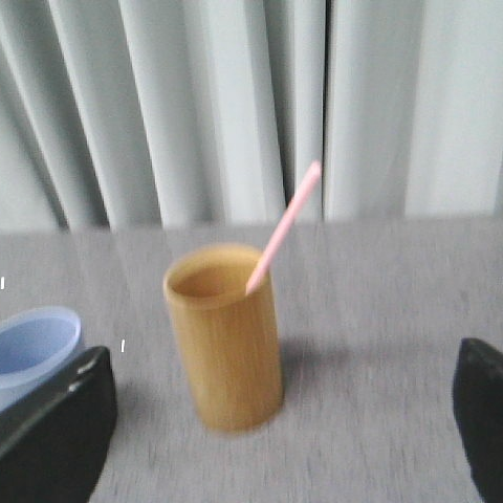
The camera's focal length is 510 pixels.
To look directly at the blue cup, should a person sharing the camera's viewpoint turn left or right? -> left
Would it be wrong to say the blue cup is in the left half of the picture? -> no
